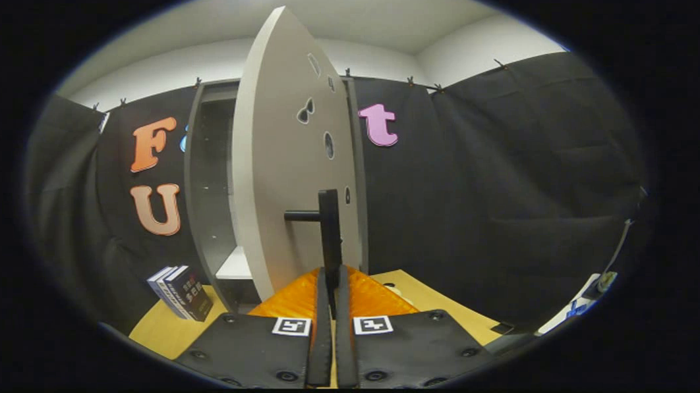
- distance camera pixel x=395, y=220
- 1.20 metres.
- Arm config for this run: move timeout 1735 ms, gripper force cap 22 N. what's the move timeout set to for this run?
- The move timeout is set to 1735 ms.
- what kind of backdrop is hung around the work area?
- Black fabric is hung around the work area, with pale wall showing above it.
- Is pixel x=204, y=104 nearer to the camera than pixel x=409, y=170, or the other way round?
- Pixel x=204, y=104.
- How far is pixel x=423, y=279 to the grey cabinet located at x=207, y=168?
- 1.37 metres.
- What is the distance between the camera and the grey cabinet located at x=207, y=168?
- 0.48 metres.
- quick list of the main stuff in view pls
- There's a cabinet with its door open, a few books, colorful letters on black fabric, a yellow wooden surface and the gripper with two printed markers.
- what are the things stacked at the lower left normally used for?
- They look like books, which are normally used for reading.
